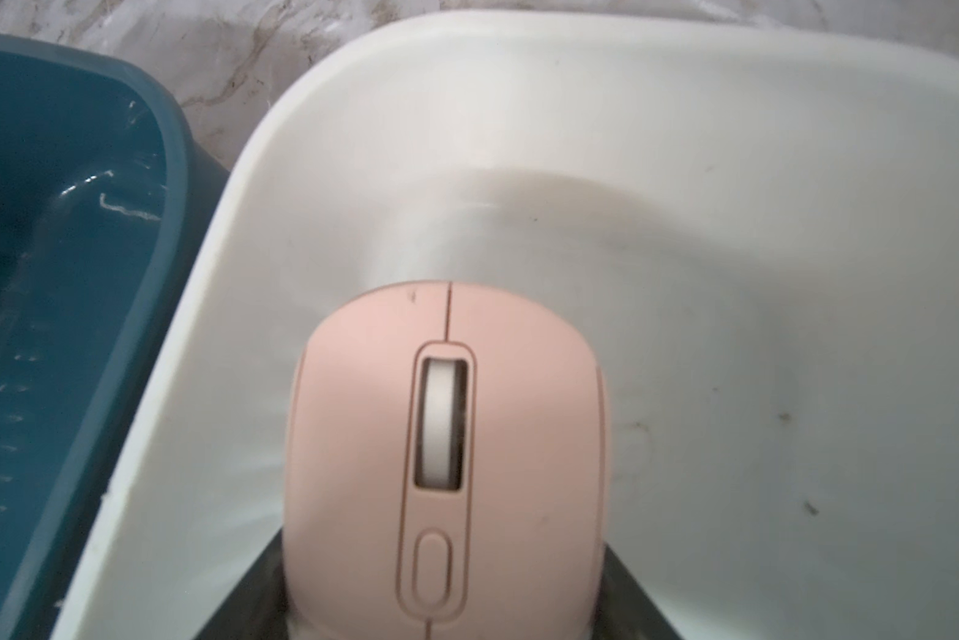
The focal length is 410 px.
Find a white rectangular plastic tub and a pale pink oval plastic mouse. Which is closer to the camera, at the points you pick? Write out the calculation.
White rectangular plastic tub: pixel (758, 200), depth ≈ 9.6 cm
Pale pink oval plastic mouse: pixel (448, 435), depth ≈ 6.8 cm
Compare the depths: 6.8 < 9.6
Closer to the camera: pale pink oval plastic mouse
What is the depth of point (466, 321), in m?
0.072
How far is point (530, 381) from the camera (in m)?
0.070
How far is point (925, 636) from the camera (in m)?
0.080
